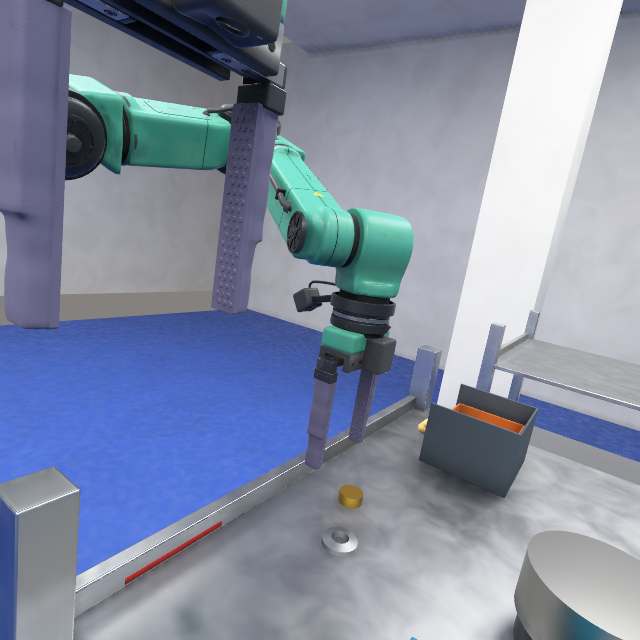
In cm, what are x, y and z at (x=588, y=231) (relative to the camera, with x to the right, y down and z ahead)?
(225.3, -74.3, 359.9)

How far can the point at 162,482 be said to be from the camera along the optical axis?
6.143 feet

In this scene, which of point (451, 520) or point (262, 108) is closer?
point (262, 108)

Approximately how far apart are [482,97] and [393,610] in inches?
179.16

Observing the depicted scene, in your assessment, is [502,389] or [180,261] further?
[180,261]

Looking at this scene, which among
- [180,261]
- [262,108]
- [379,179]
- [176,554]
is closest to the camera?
[262,108]

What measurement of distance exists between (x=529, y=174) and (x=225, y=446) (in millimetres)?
2100

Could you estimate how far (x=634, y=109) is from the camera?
3.367 meters

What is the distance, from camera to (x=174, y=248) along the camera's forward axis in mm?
6143

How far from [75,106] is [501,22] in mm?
4500

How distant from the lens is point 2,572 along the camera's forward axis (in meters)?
0.258

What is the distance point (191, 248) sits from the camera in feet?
20.938

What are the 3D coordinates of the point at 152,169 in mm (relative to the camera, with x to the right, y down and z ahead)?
(-2183, -1961, 5588)

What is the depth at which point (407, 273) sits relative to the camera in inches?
179.02

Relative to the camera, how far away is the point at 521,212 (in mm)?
2213

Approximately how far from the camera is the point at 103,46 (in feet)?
15.664

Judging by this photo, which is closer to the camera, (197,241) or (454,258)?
(454,258)

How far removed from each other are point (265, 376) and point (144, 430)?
1.223m

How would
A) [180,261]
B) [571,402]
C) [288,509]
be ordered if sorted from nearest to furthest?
[288,509] → [571,402] → [180,261]

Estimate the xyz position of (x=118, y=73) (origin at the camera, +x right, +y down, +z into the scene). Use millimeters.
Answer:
(-2335, -2856, 4969)

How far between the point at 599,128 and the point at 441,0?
168.2 centimetres

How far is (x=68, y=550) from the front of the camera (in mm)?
271

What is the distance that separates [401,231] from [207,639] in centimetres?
37.6
